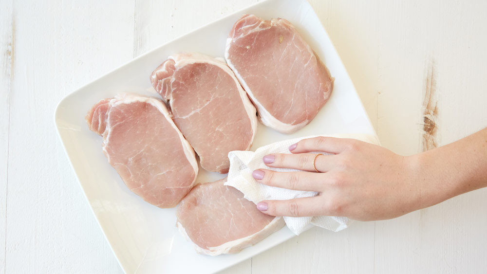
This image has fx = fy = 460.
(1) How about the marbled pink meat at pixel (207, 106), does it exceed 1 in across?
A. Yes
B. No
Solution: A. Yes
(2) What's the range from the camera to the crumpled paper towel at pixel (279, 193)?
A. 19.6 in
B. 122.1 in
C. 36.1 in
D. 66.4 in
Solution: A. 19.6 in
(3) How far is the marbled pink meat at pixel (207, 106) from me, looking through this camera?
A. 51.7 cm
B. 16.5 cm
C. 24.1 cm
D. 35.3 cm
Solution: A. 51.7 cm
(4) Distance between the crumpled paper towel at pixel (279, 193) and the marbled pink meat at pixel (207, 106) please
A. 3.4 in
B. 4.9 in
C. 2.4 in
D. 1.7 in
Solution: B. 4.9 in
